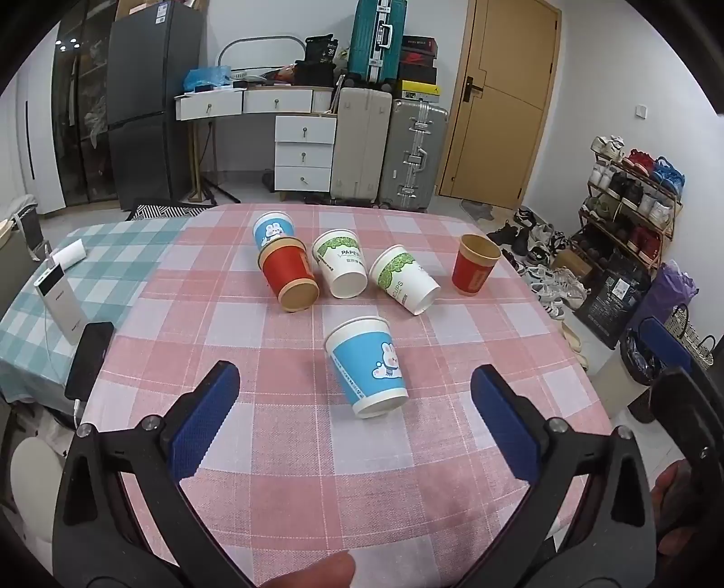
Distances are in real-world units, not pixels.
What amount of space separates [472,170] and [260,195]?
1.779 metres

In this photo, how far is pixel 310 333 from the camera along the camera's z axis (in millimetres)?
344

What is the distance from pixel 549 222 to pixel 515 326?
232.8cm

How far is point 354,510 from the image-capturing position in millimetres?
186

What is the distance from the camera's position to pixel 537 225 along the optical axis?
2.030m

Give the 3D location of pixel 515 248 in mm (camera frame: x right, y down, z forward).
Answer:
(1072, -237, 1627)

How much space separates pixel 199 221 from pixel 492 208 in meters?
2.486

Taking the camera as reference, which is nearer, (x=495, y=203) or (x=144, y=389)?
(x=144, y=389)

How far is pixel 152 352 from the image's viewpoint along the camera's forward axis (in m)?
0.276

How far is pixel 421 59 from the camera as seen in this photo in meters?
1.302

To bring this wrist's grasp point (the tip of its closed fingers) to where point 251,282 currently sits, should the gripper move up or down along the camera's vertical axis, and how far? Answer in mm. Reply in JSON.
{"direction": "up", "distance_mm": 39}

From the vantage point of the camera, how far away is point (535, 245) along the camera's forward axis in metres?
1.653

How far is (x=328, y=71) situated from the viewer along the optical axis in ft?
4.160

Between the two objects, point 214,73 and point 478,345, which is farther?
point 214,73

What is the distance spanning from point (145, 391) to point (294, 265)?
250mm

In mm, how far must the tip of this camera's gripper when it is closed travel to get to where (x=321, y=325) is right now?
233

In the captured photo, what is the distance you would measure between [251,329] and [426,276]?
0.244 m

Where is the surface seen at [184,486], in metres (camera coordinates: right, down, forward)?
(-0.158, 0.187, 0.169)

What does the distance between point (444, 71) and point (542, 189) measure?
1420 mm

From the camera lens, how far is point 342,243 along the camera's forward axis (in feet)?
1.314

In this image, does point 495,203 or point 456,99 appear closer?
point 456,99

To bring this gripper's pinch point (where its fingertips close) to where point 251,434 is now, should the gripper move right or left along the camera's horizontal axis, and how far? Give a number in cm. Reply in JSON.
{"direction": "left", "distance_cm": 10.1}

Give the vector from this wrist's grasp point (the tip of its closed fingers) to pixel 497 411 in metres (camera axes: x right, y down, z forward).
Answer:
(0.051, 0.011, -0.048)

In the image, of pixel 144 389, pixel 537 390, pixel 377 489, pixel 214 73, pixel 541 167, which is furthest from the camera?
pixel 541 167

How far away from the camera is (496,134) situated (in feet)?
6.394

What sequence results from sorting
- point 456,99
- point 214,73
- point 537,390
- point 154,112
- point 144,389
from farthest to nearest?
1. point 456,99
2. point 214,73
3. point 154,112
4. point 537,390
5. point 144,389

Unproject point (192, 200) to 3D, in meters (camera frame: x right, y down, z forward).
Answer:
(-1.145, -0.593, 1.661)
